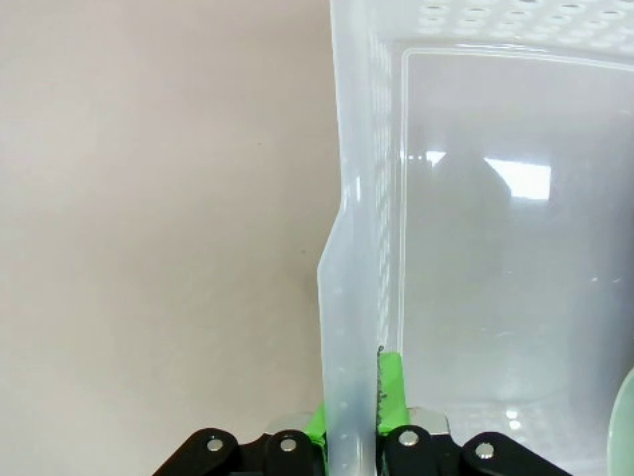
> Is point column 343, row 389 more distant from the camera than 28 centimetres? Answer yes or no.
no
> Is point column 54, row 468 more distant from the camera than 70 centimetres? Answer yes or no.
no
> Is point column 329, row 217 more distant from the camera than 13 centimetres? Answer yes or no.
yes
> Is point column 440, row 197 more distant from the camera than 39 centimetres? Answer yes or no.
no
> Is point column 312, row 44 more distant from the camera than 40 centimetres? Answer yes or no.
no
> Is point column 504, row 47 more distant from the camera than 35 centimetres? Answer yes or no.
no
